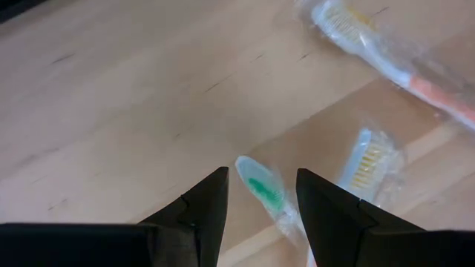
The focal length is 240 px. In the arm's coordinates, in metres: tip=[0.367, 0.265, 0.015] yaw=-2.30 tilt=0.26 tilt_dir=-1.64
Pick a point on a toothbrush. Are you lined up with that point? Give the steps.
Toothbrush: at (345, 26)
Going straight down, the gripper lands at: (251, 165)
Offset right in the image ~ 0.047 m
Offset up in the image ~ 0.070 m
Image right, in the arm's axes = (cos(yaw), sin(yaw)) = (cos(-2.30), sin(-2.30)) = (-0.666, -0.746)
Image up, in the arm's axes = (-sin(yaw), cos(yaw)) = (0.746, -0.666)
Move = offset right * image right + offset up * image up = 0.047 * (-0.666, -0.746) + 0.070 * (0.746, -0.666) = (0.021, -0.082) m
New position = tip + move = (0.367, 0.265) + (0.021, -0.082) = (0.388, 0.183) m
Length of the move = sqrt(0.021**2 + (-0.082)**2) = 0.085 m
Lined up (within 0.02 m)? 0.085 >= 0.02, so no
